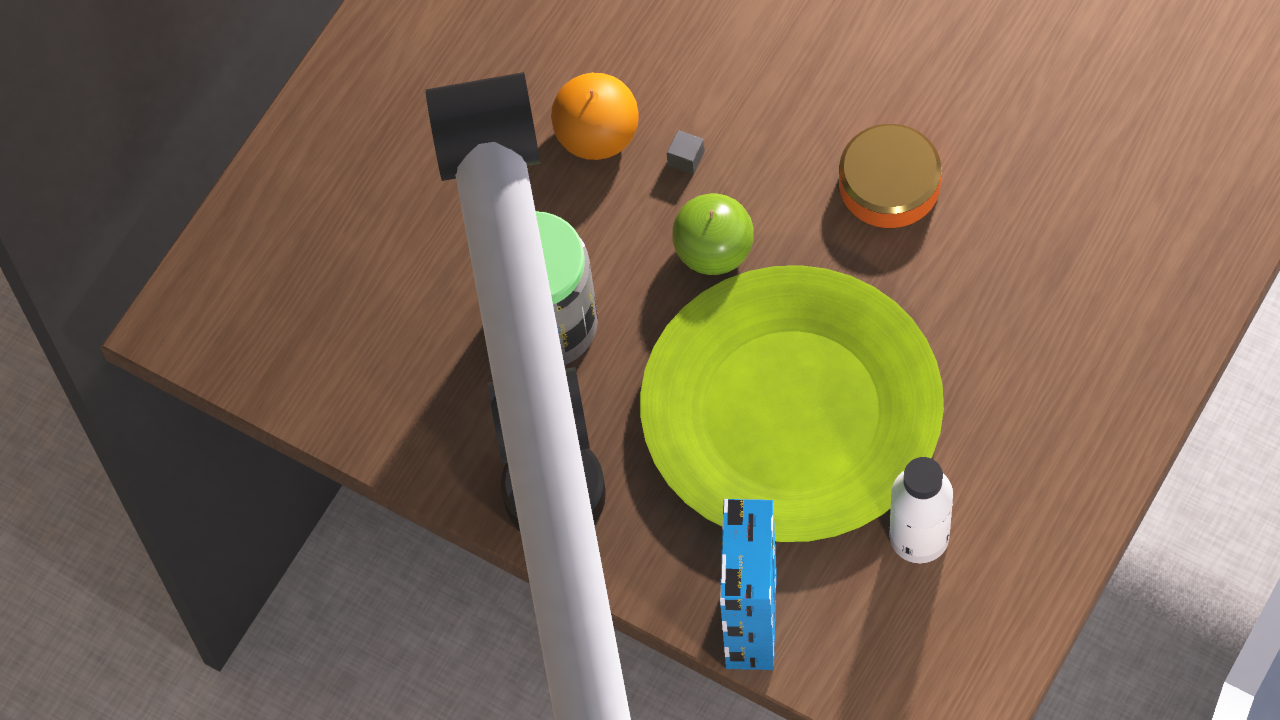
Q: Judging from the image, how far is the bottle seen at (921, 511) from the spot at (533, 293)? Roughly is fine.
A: 48 cm.
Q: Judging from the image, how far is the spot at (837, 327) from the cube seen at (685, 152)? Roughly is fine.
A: 20 cm.
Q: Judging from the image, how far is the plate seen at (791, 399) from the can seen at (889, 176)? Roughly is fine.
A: 21 cm.
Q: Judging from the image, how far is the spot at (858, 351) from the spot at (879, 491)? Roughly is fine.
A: 13 cm.
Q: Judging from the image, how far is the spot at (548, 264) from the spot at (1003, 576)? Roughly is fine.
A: 44 cm.
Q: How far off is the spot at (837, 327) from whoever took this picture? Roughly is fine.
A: 270 cm.
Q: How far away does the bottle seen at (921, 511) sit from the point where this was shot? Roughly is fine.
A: 253 cm.
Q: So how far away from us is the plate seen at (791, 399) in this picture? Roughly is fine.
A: 268 cm.
